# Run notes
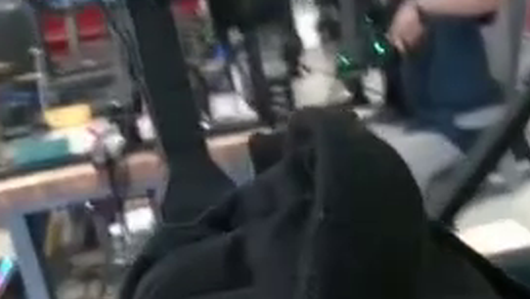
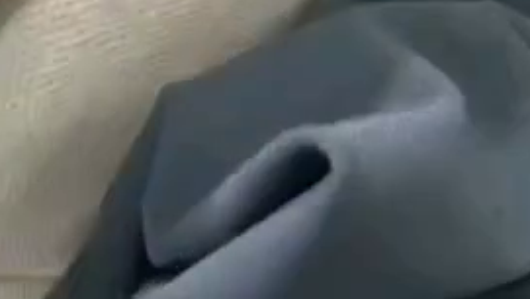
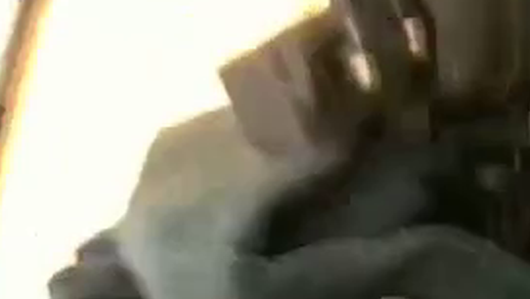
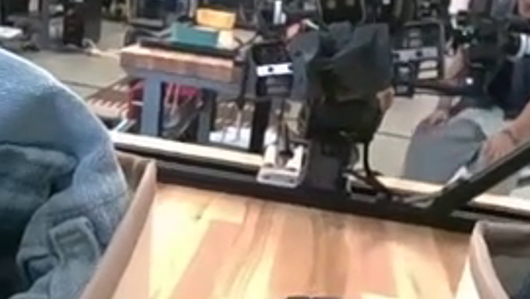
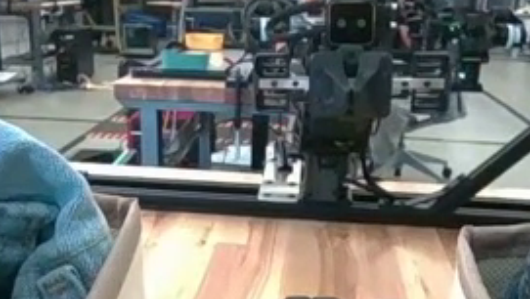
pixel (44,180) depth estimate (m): 0.169
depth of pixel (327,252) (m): 0.680
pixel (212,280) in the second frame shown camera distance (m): 0.076
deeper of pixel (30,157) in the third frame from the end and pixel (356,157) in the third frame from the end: pixel (30,157) in the third frame from the end
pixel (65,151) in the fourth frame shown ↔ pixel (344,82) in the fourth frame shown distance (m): 0.440
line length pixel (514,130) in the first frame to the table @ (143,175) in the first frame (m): 1.169
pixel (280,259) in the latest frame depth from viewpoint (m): 0.664
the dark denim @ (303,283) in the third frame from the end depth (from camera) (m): 0.169
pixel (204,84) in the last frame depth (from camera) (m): 1.887
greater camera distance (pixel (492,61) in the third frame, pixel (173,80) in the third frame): pixel (173,80) in the third frame
